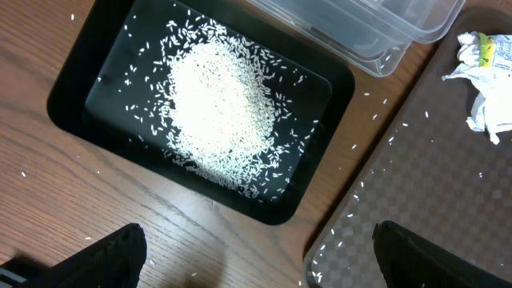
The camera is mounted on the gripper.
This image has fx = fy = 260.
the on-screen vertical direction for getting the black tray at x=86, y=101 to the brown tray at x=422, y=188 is down
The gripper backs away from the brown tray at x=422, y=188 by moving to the left.
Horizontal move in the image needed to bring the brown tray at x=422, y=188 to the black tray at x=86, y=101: left.
